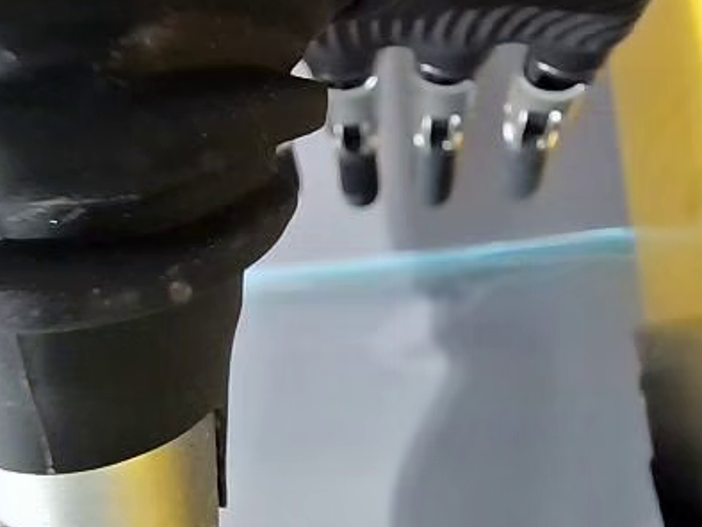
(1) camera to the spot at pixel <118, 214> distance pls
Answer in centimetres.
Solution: 5.9 centimeters.
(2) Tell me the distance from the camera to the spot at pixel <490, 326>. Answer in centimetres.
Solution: 73.3 centimeters.
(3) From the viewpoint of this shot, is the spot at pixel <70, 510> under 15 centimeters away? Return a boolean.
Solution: True
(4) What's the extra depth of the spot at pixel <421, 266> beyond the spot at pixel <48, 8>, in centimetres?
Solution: 72.2 centimeters.
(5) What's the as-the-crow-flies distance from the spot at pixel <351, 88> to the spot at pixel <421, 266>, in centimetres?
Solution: 63.0 centimeters.
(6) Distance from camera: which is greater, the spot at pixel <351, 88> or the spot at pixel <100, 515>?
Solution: The spot at pixel <351, 88>.
